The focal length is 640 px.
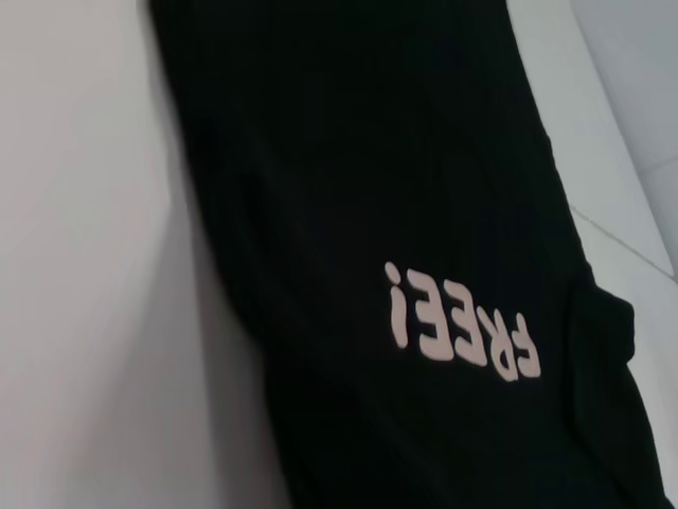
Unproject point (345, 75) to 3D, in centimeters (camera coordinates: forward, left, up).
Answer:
(41.3, -0.9, 11.6)

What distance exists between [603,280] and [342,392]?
46.7cm

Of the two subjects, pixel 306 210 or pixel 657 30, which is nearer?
pixel 306 210

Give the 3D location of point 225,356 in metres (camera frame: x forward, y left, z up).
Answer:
(0.253, 0.042, -0.039)

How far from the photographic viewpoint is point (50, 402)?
0.640ft

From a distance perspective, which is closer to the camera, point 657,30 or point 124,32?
point 124,32

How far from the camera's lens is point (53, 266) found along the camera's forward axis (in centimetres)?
21.4

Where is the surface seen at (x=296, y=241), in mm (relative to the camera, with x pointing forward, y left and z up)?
(302, 17, 8)

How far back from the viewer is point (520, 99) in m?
0.680

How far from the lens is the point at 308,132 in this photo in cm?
35.4

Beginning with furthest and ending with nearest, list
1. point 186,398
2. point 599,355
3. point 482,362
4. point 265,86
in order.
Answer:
point 599,355 > point 482,362 > point 265,86 > point 186,398

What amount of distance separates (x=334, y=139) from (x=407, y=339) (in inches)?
4.80

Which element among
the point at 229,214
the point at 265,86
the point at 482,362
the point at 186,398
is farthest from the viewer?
the point at 482,362

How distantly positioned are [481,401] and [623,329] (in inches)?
10.02

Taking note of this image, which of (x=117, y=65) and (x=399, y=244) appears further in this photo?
(x=399, y=244)

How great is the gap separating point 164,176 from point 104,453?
0.114 meters

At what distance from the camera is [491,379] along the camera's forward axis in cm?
40.2

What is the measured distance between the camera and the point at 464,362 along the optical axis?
1.267 ft

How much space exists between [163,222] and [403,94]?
26.3cm

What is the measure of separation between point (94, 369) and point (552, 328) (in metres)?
0.389

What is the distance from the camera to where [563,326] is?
52.6 centimetres

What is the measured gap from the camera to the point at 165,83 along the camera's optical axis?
0.290 metres

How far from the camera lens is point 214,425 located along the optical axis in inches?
9.30
